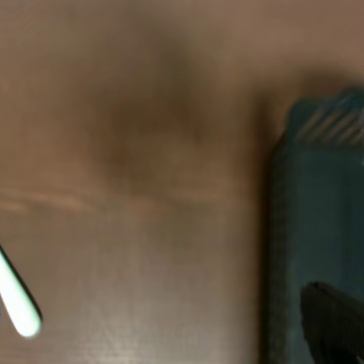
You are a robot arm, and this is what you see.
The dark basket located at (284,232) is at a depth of 0.273 m.
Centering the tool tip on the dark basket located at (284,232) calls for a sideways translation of 0.117 m to the right.
